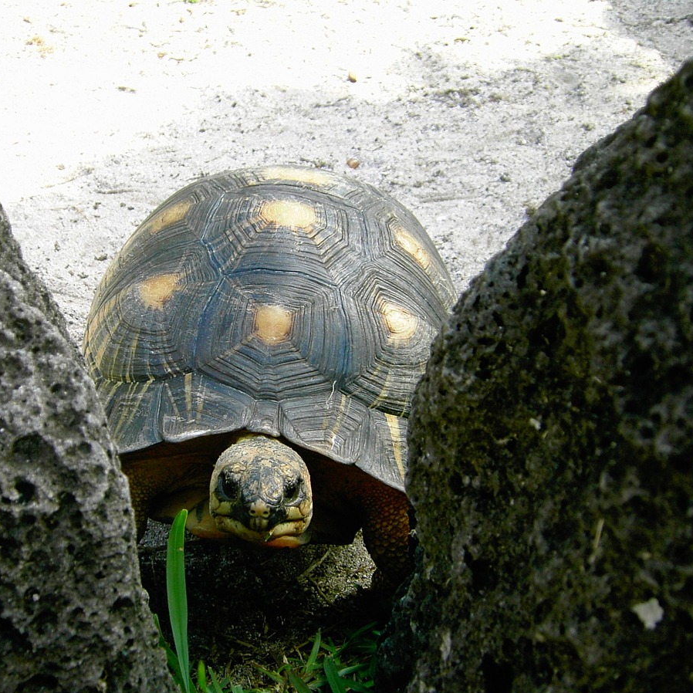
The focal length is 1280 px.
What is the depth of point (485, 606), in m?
0.56
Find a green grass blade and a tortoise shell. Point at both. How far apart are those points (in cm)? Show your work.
Green grass blade: pixel (181, 613), depth ≈ 65.1 cm
Tortoise shell: pixel (272, 317), depth ≈ 84.7 cm
Gap in the image plane ≈ 16.7 cm
Depth gap = 84.7 - 65.1 = 19.6 cm
Straight-line distance = √(gap in the image plane² + depth gap²) = √(16.7² + 19.6²) = 25.7 cm
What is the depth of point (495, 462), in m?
0.56
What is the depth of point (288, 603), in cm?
81.8
